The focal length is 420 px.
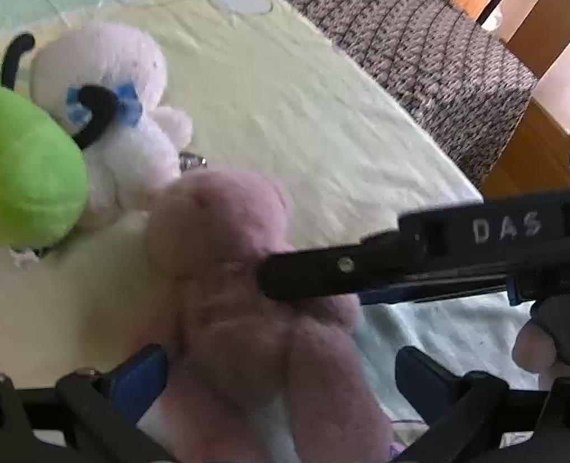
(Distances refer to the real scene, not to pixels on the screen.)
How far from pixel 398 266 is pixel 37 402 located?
10.7 centimetres

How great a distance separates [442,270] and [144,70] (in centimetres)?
18.1

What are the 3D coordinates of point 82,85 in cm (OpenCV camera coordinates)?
(-10.1, -7.4, 18.2)

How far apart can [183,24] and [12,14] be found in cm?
16.6

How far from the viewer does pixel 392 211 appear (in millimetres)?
269

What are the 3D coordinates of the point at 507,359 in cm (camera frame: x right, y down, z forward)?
(14.4, 8.2, 23.3)

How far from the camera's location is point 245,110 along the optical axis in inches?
11.08

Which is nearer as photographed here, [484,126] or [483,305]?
[483,305]

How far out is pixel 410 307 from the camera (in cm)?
23.2

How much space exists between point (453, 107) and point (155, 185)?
64.3cm

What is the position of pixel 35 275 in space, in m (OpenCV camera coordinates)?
(-0.125, 0.021, 0.181)

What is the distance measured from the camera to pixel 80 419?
71mm

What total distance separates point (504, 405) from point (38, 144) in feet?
0.565

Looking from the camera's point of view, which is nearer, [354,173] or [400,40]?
[354,173]

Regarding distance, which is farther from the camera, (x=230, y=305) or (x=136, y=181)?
(x=136, y=181)

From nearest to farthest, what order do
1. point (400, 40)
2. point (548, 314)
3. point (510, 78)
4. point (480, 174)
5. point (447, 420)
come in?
1. point (447, 420)
2. point (548, 314)
3. point (400, 40)
4. point (510, 78)
5. point (480, 174)

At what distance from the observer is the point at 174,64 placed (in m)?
0.290

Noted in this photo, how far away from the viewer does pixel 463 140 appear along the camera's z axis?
2.669 feet

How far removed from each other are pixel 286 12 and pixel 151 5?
0.439ft

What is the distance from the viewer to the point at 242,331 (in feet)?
0.452

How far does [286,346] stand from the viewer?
13.6 centimetres

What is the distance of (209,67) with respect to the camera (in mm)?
297

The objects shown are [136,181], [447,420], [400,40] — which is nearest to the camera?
[447,420]
